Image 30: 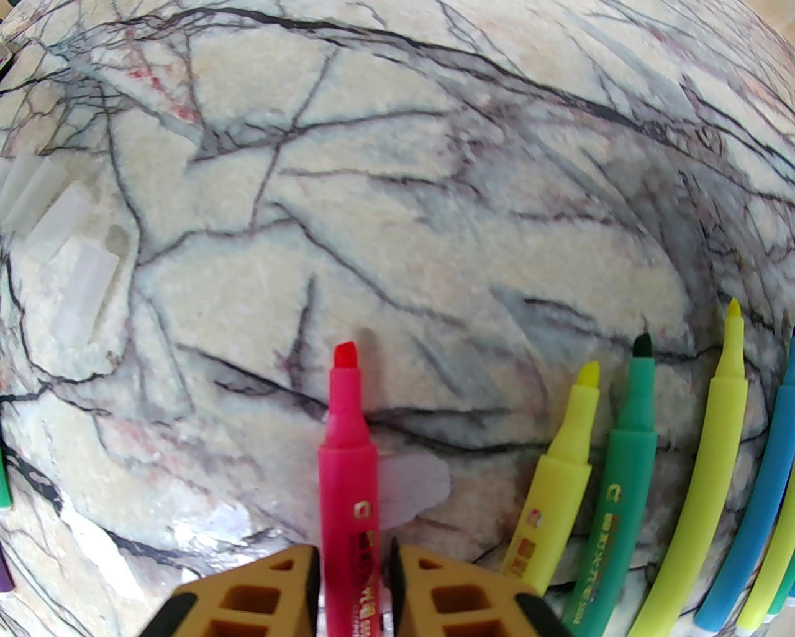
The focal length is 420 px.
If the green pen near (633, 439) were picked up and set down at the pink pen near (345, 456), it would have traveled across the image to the left.
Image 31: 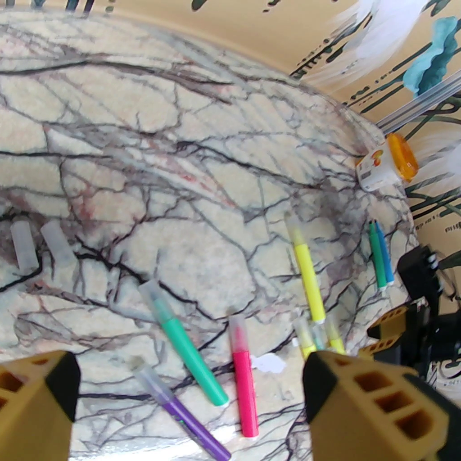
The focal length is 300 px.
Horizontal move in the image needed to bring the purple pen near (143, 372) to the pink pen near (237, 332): right.
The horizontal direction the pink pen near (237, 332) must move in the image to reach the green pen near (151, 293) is left.
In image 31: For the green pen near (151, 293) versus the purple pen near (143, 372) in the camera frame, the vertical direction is up.
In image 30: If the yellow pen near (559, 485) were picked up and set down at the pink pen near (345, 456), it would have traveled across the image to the left.
